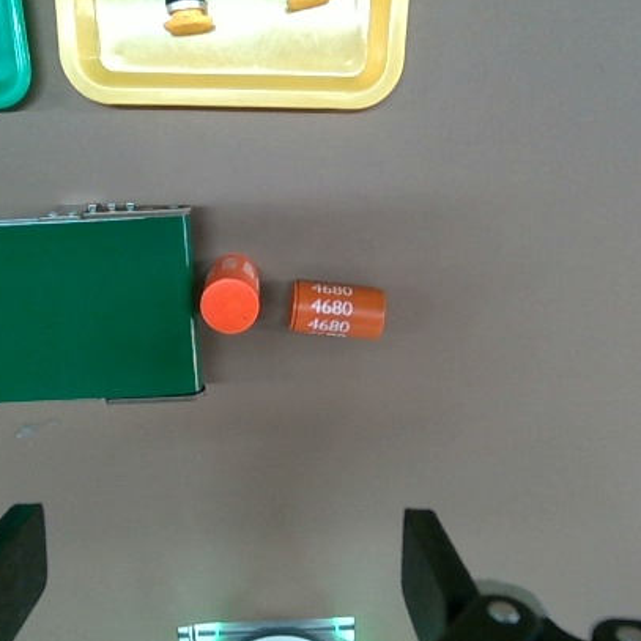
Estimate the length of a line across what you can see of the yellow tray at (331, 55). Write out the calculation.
Physical size: about 26.6 cm
Edges: (57, 15), (407, 15)
Size in pixels = 407 - 57 = 350 px
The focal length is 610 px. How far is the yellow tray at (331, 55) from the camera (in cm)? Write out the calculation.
Depth = focal length * physical size / size in pixels = 610 * 26.6 / 350 = 46.4 cm
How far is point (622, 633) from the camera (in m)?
0.10
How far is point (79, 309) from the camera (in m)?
0.48
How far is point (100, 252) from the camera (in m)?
0.47
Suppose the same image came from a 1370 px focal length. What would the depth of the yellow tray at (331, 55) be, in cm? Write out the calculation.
Depth = focal length * physical size / size in pixels = 1370 * 26.6 / 350 = 104.1 cm
